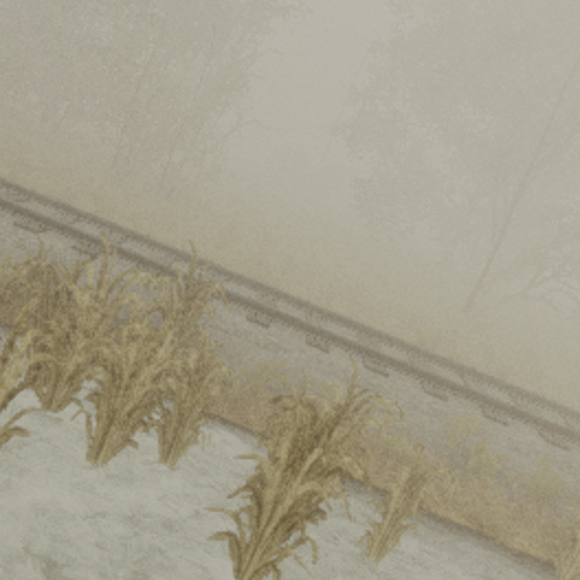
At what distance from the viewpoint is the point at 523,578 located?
27.4 ft

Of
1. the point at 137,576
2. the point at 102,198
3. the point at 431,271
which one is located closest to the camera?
the point at 137,576

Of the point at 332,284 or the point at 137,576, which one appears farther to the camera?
the point at 332,284

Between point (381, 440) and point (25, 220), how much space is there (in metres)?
6.52

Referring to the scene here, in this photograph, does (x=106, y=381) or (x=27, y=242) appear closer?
(x=106, y=381)

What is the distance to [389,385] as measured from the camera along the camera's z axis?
1081 centimetres

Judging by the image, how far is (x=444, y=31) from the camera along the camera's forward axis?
2904cm

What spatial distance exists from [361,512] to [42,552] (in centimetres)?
396

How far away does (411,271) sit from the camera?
28803 millimetres

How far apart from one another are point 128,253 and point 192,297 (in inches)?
124

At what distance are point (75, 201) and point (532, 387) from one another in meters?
11.1

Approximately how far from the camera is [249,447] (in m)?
8.64

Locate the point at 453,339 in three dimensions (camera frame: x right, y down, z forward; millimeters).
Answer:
(3813, 1171, 17212)

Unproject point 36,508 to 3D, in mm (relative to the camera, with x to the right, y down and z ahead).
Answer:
(-2246, 1916, 6000)

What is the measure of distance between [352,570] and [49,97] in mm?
20939

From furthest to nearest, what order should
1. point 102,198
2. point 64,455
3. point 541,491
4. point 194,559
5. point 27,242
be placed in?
point 102,198 > point 27,242 > point 541,491 > point 64,455 > point 194,559

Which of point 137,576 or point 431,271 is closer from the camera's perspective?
point 137,576

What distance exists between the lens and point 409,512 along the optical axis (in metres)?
6.90

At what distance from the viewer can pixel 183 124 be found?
21558 mm

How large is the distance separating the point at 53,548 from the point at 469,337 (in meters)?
15.7

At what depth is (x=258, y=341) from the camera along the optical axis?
414 inches

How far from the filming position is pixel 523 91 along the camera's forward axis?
87.7ft

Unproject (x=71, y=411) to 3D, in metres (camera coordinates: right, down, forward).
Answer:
(-2.53, 1.39, 7.85)
